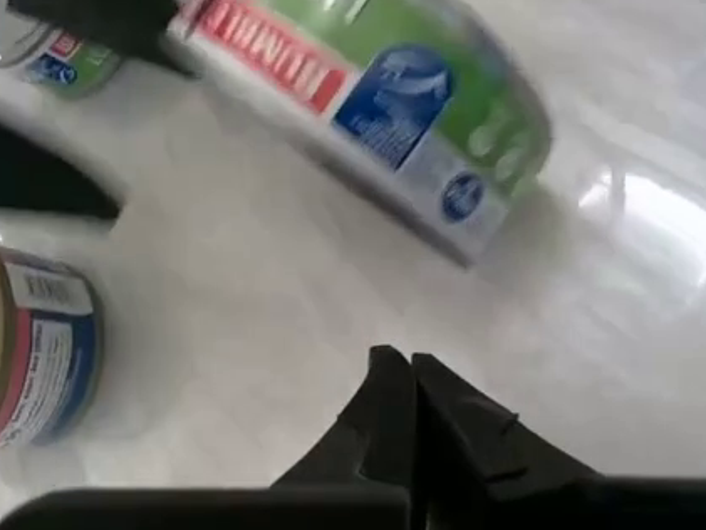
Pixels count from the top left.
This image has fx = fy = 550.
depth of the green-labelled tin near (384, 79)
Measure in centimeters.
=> 10.5
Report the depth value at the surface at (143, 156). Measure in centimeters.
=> 23.1
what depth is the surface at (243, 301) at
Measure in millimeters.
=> 193
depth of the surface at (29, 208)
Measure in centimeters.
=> 12.8
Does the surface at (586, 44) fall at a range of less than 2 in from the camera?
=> No.
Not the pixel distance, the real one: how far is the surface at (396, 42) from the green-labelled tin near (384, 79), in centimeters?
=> 0.7
